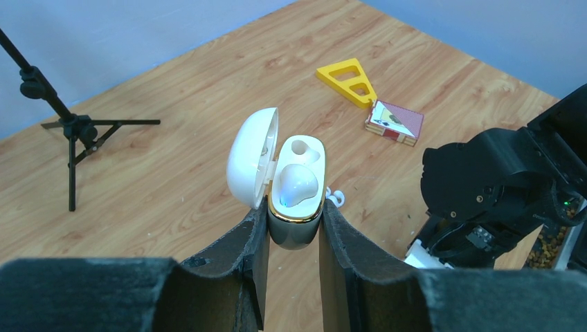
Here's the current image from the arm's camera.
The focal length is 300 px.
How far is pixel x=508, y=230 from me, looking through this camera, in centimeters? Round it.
24 centimeters

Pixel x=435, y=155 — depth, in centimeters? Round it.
22 centimeters

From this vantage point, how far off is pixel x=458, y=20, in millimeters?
711 millimeters

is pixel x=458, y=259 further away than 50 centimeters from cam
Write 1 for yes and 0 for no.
0

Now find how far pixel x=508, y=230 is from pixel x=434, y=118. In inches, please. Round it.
14 inches

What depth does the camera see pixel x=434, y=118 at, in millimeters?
562 millimeters

